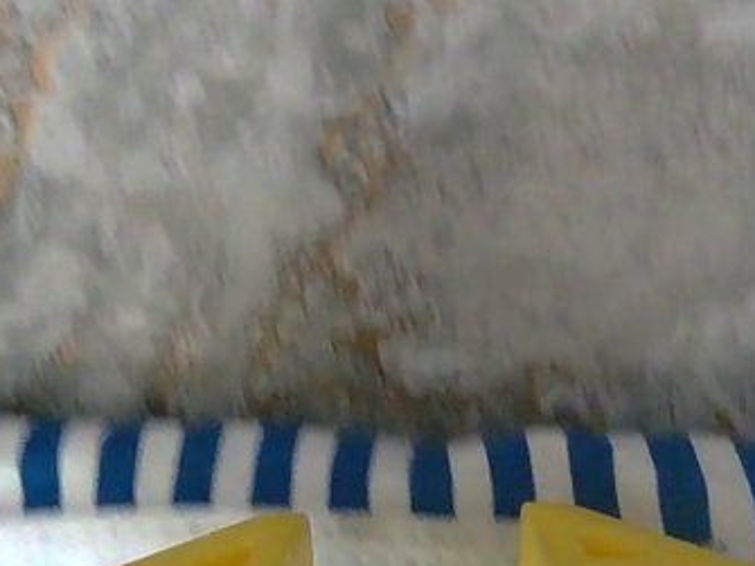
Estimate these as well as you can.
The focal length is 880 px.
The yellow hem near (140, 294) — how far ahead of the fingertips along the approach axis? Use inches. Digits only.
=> Not visible.
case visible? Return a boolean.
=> False
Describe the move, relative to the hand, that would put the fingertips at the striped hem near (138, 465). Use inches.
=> 1.3 left, then 0.0 up, then 0.5 forward
